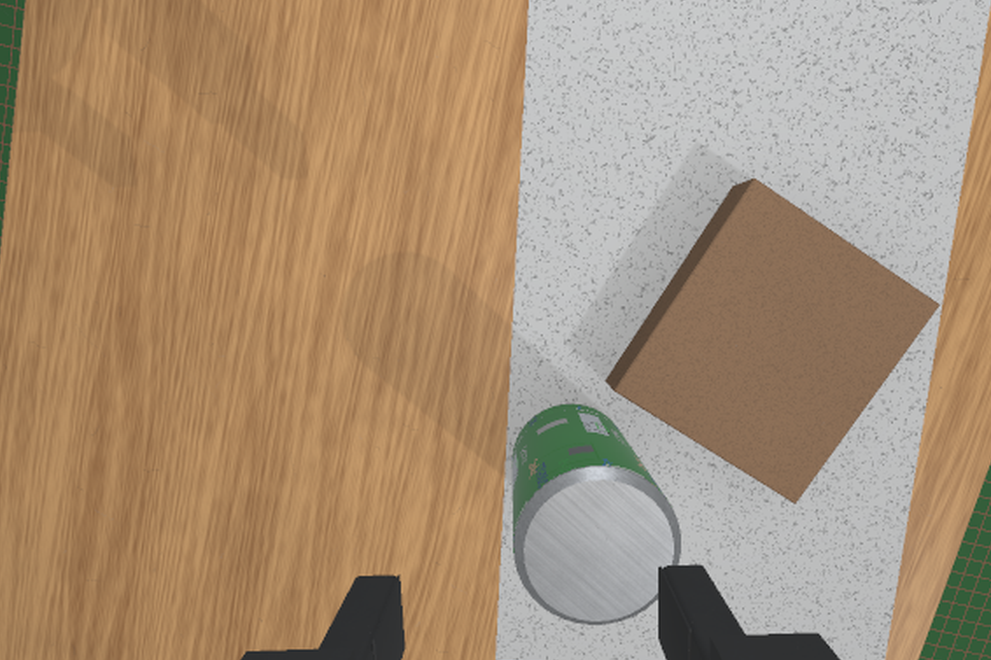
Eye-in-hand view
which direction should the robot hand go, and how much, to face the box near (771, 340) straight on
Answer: right 126 millimeters, then up 51 millimeters
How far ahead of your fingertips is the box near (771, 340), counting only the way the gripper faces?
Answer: 165 millimeters
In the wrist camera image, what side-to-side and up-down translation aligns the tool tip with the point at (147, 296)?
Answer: left 207 millimeters, then up 72 millimeters
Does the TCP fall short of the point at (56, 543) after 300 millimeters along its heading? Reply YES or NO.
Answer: NO
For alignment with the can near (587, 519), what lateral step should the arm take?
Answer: right 23 millimeters
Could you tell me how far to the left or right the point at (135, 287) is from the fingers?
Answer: left 213 millimeters
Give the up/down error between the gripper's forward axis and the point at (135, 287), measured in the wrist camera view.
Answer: up 77 millimeters
